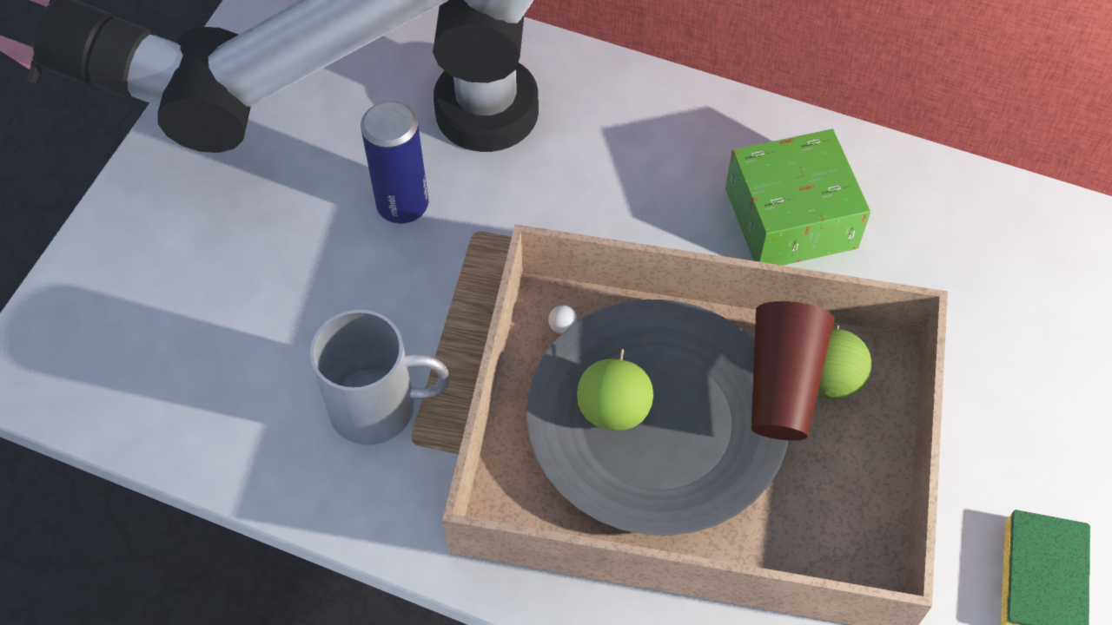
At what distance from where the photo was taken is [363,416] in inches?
47.34

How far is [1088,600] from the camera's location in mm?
1152

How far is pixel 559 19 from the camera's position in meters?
1.713

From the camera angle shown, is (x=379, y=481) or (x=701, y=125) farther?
(x=701, y=125)

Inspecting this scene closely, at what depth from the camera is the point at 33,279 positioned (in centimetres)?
134.6

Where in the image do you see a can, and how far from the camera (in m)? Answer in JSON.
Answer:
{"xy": [395, 161], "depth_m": 1.287}

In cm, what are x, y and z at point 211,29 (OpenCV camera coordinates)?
(-33.2, -27.3, 132.6)

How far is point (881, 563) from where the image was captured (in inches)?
46.89

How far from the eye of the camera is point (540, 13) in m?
1.717

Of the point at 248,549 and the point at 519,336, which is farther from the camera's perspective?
the point at 248,549

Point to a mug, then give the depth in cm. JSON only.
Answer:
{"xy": [363, 362], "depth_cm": 127.5}

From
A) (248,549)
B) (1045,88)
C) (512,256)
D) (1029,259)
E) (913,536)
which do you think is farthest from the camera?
(248,549)

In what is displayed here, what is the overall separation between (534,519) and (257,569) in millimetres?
1097

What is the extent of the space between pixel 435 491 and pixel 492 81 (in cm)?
40.2

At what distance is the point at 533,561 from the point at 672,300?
11.23 inches

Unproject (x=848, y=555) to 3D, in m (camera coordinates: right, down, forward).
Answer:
(0.254, 0.211, 1.195)

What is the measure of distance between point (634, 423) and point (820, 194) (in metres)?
0.297

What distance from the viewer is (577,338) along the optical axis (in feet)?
4.207

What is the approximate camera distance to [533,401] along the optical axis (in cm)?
124.6
